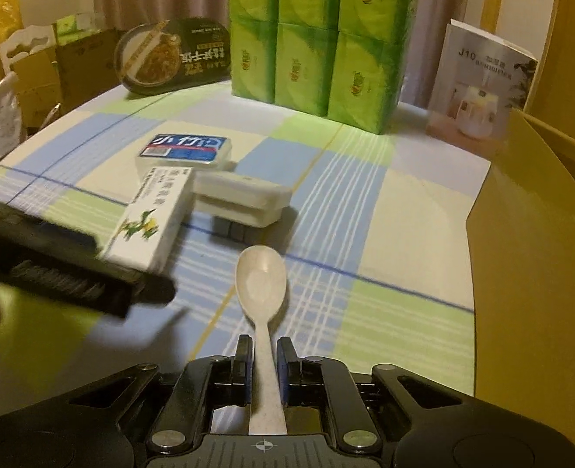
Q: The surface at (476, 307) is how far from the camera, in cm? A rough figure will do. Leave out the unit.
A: 21
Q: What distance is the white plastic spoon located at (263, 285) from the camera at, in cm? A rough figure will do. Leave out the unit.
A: 20
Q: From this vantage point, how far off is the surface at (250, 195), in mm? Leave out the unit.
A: 212
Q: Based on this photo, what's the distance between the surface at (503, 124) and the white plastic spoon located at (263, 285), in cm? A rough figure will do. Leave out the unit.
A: 42
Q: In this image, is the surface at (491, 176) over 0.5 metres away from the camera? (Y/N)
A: N.
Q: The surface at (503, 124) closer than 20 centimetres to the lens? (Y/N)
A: N.
